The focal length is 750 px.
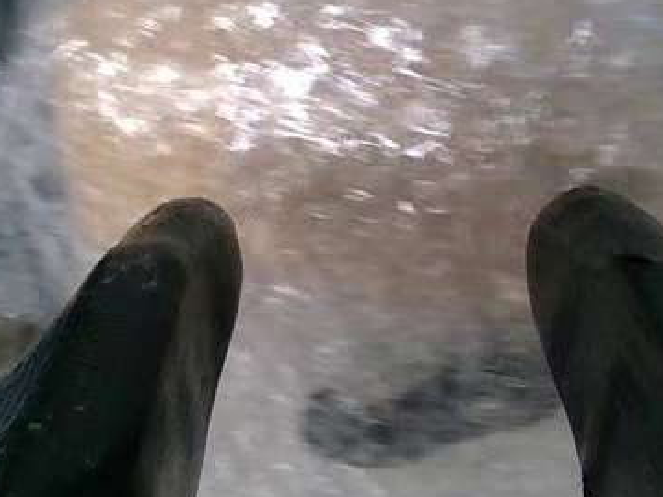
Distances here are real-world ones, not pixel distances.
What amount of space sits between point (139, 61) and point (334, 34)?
3.1 cm

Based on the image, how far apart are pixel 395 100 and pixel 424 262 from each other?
0.026 meters

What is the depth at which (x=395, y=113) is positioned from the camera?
10.6cm

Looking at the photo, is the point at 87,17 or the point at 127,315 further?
the point at 87,17

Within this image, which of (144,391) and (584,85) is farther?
(584,85)

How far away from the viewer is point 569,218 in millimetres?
99

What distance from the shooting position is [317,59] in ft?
0.345

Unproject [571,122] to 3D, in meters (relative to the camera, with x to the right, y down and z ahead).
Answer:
(0.033, -0.018, 0.103)

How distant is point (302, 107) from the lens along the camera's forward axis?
10.7cm

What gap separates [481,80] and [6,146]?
0.291ft

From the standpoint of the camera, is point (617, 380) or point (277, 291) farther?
point (277, 291)

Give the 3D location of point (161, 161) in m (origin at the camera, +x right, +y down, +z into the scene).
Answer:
(-0.027, -0.014, 0.118)

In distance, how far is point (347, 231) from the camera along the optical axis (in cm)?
11.5

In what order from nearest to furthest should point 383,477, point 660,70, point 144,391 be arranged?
point 144,391, point 660,70, point 383,477

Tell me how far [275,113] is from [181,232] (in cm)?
2.3

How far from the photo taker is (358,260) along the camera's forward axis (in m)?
0.117

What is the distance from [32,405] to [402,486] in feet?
0.295

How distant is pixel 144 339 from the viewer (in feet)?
0.224

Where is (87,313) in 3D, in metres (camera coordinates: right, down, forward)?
(-0.023, 0.006, 0.071)

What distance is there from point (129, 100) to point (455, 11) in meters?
0.051

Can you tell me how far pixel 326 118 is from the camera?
0.107 m

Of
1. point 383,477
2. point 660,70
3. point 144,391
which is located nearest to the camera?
point 144,391

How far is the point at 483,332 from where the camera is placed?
0.118 meters
